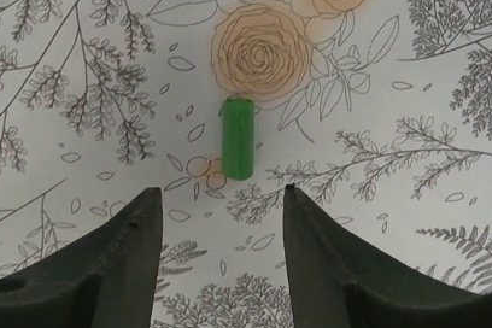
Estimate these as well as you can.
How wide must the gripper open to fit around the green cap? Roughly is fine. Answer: approximately 12 mm
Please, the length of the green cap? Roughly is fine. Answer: approximately 32 mm
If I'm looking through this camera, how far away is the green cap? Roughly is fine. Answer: approximately 182 mm
